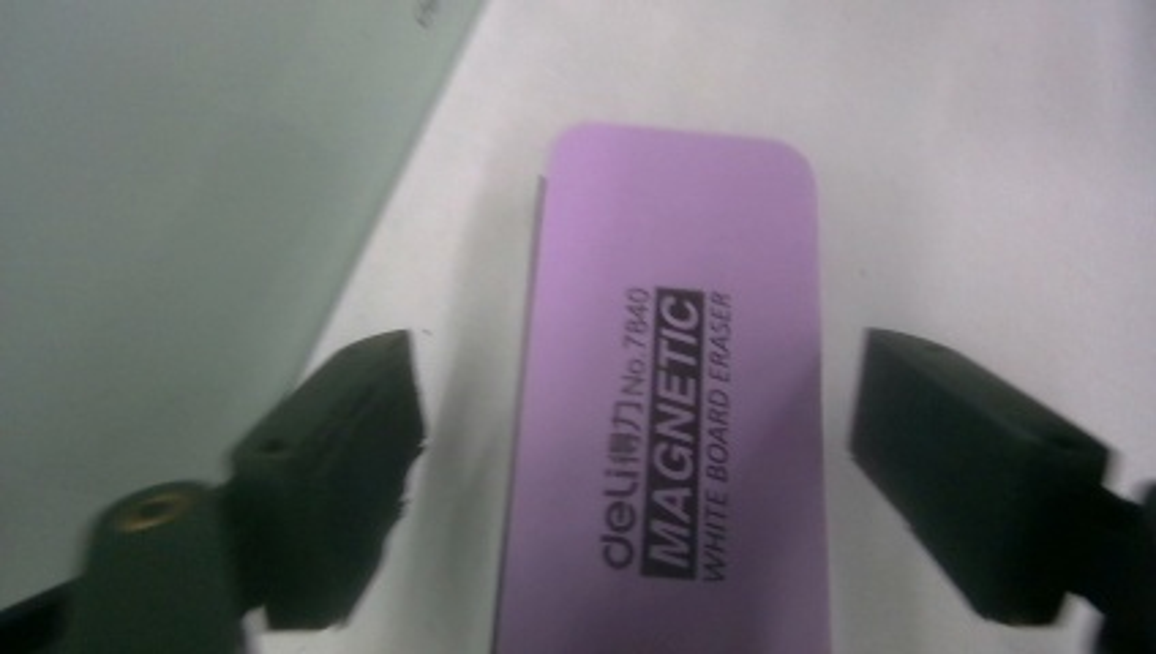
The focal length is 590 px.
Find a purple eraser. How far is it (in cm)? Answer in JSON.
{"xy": [663, 562], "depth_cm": 9.1}
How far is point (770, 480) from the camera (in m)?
0.095
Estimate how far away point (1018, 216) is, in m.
0.143
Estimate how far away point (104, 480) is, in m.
0.092
